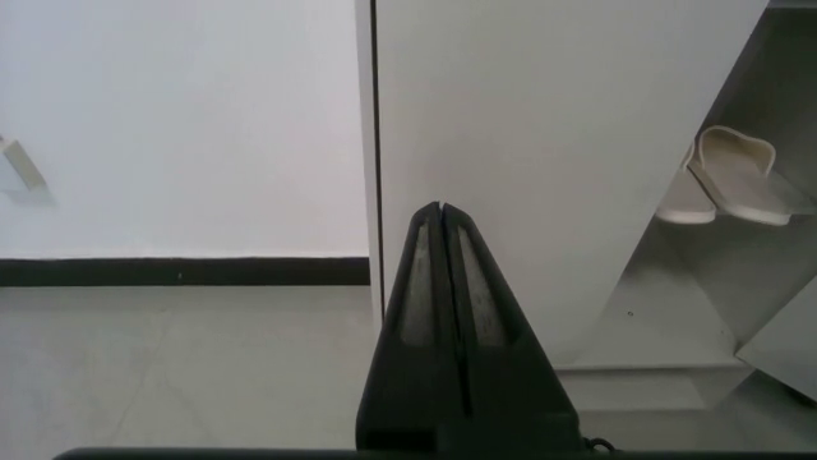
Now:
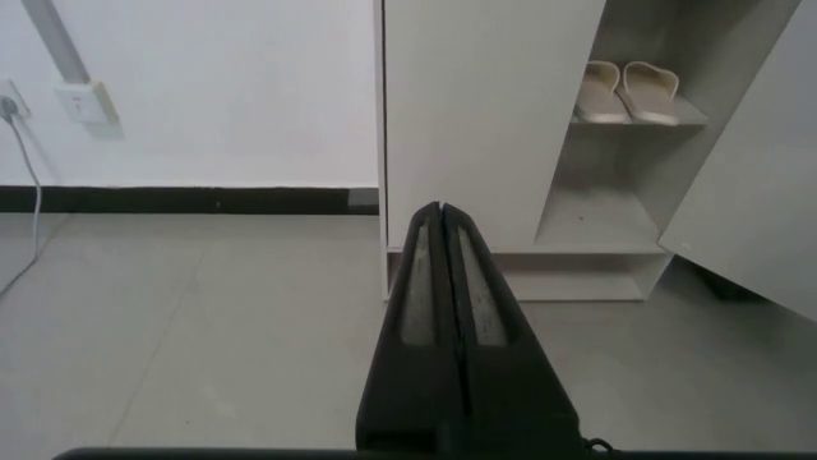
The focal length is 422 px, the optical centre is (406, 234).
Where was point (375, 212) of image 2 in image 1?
[368, 281]
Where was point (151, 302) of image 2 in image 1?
[84, 419]
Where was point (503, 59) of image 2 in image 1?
[556, 158]
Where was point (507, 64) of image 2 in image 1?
[561, 165]
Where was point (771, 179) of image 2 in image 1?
out of view
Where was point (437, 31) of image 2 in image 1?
[456, 123]
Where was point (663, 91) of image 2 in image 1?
[751, 164]
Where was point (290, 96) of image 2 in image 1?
[259, 157]
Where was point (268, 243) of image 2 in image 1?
[238, 329]
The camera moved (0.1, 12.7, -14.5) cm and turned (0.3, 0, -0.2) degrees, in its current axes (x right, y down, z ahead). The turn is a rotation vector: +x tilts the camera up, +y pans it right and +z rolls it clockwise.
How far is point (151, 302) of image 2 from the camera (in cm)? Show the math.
In image 1: (84, 419)
Lens distortion: small
Corrected for the turn = (84, 419) rotated by (-0.3, 0, 0.2) degrees = (83, 421)
Shift in y = 421 - 302 = 119 px
Pixels from centre = 421 - 234 = 187 px
Depth = (focal length * move down - pixels from centre * move ahead) / shift = (422 * 12.7 - 187 * (-14.5)) / 119 = (5359.4 - (-2711.5)) / 119 = 8070.9 / 119 = 67.8 cm
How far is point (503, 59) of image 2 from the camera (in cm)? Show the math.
In image 1: (556, 158)
Lens distortion: small
Corrected for the turn = (556, 158) rotated by (-0.3, 0, 0.2) degrees = (556, 161)
Shift in y = 161 - 59 = 102 px
Pixels from centre = 161 - 234 = -73 px
Depth = (focal length * move down - pixels from centre * move ahead) / shift = (422 * 12.7 - (-73) * (-14.5)) / 102 = (5359.4 - 1058.5) / 102 = 4300.9 / 102 = 42.2 cm
